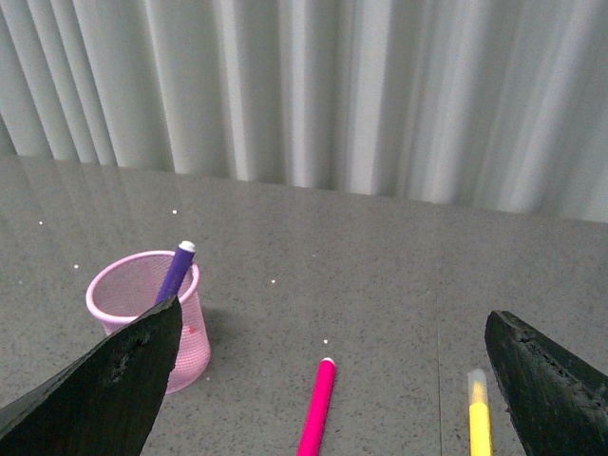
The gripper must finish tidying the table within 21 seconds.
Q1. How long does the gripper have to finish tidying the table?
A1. 21 seconds

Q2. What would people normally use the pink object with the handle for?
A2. Drinking from

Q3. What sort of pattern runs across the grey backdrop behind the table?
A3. Vertical folds

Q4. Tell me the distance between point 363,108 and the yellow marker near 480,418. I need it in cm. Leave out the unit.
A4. 46.8

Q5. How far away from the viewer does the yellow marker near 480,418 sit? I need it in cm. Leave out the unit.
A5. 29.9

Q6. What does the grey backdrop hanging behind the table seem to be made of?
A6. It seems to be made of fabric.

